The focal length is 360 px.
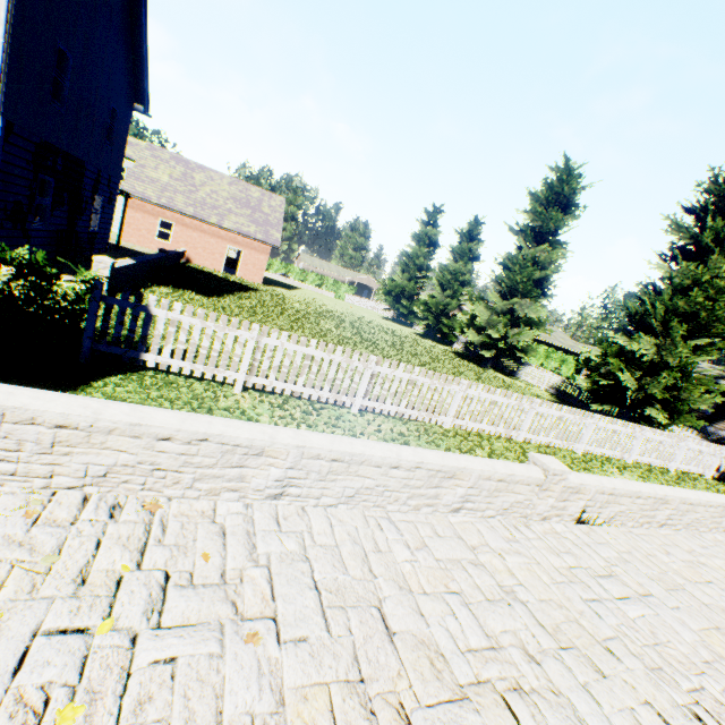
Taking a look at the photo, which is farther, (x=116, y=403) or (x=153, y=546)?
(x=116, y=403)

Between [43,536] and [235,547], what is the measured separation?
1414mm

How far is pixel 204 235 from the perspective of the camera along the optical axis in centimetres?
2794

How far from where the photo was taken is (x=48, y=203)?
11.3 meters

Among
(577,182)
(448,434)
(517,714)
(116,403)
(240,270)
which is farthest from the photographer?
(240,270)

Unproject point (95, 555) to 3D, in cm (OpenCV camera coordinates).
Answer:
(-202, 146, 275)

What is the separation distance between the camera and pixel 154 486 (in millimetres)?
3486

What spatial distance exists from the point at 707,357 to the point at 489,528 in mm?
15403

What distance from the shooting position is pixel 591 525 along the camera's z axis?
6.17 m

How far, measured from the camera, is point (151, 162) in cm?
2808

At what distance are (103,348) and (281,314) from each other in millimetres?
11983

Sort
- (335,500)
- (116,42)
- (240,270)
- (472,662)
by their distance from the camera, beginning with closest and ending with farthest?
1. (472,662)
2. (335,500)
3. (116,42)
4. (240,270)

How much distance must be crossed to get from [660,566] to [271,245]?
1158 inches

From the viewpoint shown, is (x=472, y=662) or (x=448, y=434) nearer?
(x=472, y=662)

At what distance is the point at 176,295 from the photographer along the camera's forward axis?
13453mm

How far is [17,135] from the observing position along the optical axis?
9.09 m

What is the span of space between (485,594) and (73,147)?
16701mm

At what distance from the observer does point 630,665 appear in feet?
11.3

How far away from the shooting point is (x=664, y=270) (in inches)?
593

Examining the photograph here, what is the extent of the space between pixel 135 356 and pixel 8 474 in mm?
3407

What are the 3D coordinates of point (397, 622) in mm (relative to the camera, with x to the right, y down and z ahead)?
(291, 2191, 3055)

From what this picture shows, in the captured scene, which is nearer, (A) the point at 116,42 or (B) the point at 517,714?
(B) the point at 517,714

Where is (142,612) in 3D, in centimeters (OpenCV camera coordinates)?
(-150, 170, 247)
